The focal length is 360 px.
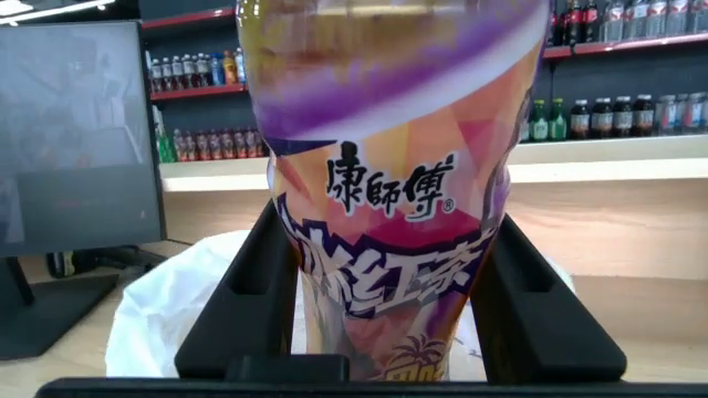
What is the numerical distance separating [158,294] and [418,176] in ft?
0.912

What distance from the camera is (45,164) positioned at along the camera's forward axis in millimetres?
469

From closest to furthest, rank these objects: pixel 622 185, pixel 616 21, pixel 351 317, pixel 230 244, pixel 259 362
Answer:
pixel 259 362 < pixel 351 317 < pixel 230 244 < pixel 622 185 < pixel 616 21

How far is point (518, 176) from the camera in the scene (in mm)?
387

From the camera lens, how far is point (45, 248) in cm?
47.2

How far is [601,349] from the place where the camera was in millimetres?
66

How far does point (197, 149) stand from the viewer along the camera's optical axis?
1.884 metres

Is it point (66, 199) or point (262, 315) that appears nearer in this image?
point (262, 315)

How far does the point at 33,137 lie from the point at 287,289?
0.563 metres

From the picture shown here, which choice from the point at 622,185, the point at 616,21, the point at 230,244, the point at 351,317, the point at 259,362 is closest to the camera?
the point at 259,362

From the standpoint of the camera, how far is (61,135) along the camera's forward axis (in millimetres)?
468

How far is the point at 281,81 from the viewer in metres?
0.062

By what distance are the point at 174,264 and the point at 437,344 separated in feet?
0.851

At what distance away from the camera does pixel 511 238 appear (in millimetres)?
95

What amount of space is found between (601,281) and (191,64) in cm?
195.3

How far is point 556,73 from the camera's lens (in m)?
1.718

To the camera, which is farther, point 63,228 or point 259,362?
point 63,228

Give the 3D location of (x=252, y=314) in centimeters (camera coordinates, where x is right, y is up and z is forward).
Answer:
(-2.1, -2.4, 7.5)

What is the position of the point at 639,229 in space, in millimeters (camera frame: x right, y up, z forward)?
(376, -40, 467)

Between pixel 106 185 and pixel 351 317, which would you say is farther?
pixel 106 185

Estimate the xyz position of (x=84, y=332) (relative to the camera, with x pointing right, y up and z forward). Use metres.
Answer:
(-0.363, -0.181, 0.485)

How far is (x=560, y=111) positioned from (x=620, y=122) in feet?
0.790
